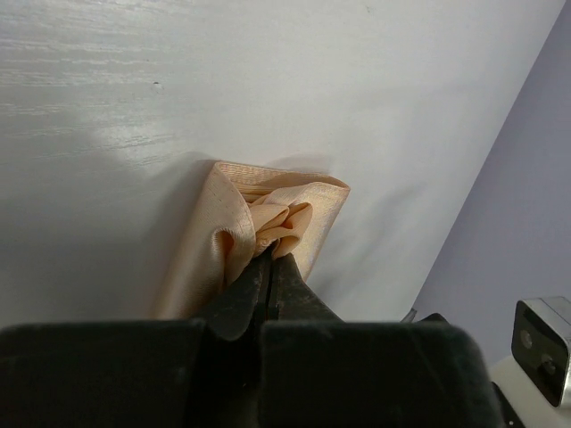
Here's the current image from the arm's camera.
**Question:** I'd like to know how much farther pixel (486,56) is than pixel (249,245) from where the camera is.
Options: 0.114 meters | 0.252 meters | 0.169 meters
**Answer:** 0.169 meters

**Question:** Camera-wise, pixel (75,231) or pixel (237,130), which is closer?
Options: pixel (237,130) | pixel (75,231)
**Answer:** pixel (75,231)

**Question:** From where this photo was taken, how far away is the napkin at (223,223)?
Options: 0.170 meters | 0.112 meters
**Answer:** 0.112 meters

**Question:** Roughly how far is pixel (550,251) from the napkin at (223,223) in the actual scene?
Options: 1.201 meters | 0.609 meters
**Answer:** 0.609 meters

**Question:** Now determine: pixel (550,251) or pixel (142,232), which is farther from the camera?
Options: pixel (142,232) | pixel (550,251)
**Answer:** pixel (550,251)

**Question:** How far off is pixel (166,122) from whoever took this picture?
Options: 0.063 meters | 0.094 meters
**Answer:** 0.094 meters

